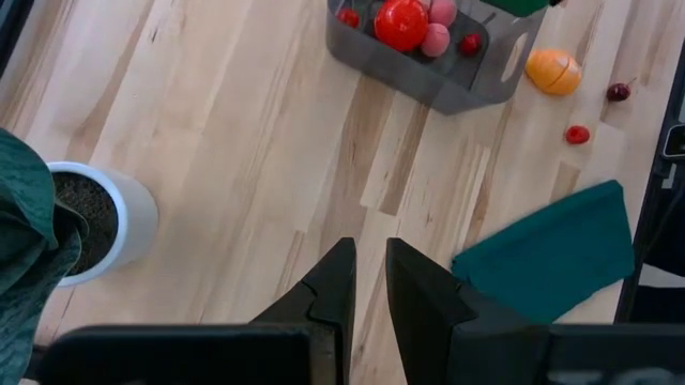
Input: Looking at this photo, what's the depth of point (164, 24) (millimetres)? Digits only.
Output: 348
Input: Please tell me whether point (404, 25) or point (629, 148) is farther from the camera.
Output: point (629, 148)
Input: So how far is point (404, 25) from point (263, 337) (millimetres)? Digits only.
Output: 373
